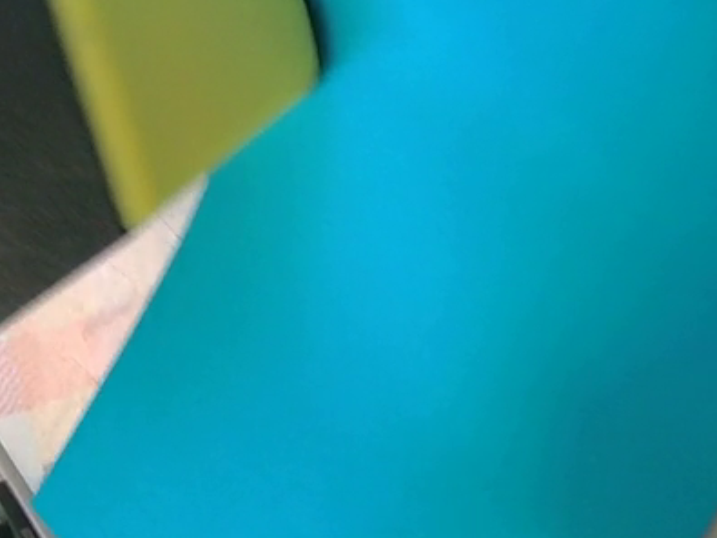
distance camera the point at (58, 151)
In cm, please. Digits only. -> 8.6
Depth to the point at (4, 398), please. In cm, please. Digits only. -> 41.2
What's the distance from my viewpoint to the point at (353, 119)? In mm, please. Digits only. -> 110
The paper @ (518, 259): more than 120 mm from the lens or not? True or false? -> false
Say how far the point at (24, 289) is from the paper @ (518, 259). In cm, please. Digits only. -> 6.4
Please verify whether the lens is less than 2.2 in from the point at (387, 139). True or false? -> false
